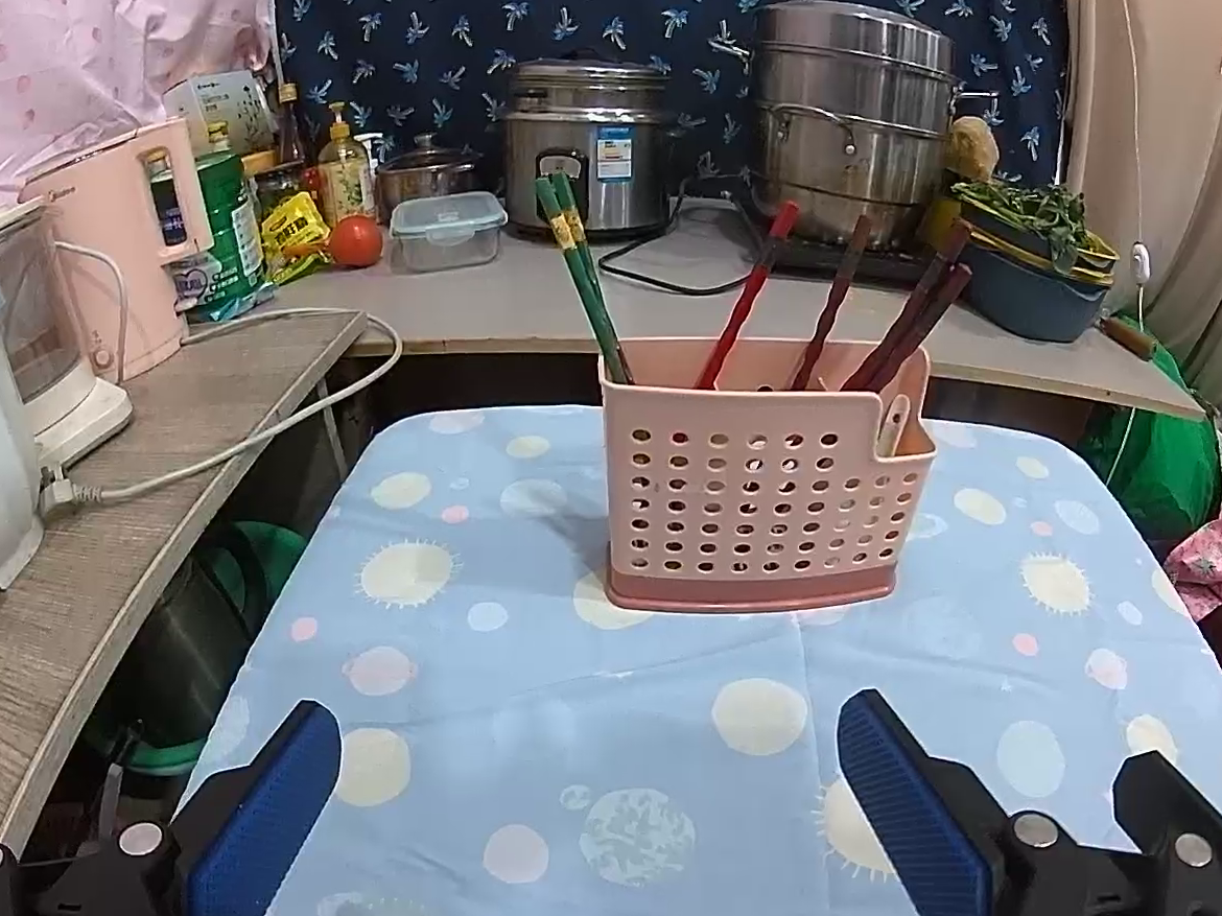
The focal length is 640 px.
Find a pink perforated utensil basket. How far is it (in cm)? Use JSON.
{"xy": [755, 495], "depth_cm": 32.4}
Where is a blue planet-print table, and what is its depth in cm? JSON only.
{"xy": [645, 841], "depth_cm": 26.7}
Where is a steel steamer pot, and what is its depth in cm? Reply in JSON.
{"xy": [852, 120], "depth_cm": 60.1}
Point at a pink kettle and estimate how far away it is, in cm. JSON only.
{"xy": [133, 243], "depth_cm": 47.6}
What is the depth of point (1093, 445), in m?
0.767
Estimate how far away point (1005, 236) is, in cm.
59.3
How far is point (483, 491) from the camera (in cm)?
47.7
